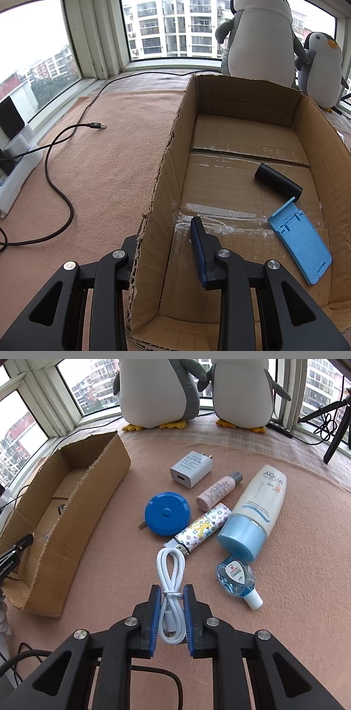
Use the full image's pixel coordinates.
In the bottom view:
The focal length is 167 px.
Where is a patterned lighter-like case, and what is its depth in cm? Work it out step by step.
Location: (203, 527)
Edge pixels: (192, 522), (206, 539)
Span in the image = sqrt((206 - 192)^2 + (539 - 522)^2) = 22 px
Physical span: about 2.2 cm
Distance = focal length * physical span / span in the image = 167 * 2.2 / 22 = 16.7 cm
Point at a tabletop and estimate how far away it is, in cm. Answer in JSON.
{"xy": [306, 602], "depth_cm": 12.7}
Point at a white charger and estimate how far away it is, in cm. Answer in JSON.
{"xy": [191, 468], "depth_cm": 19.1}
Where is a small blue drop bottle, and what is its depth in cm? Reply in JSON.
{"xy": [237, 578], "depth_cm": 13.7}
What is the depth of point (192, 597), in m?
0.10
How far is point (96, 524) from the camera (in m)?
0.20
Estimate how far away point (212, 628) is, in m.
0.07
